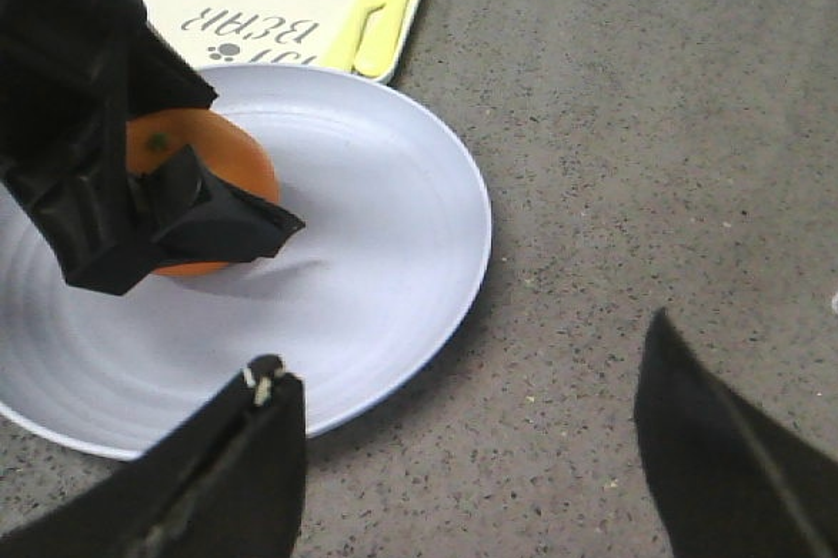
Q1. I need to center on the orange. Shift left or right?
A1. Left

Q2. Distance the end effector must still advance to come level with the orange, in inches?
A2. About 7.4 inches

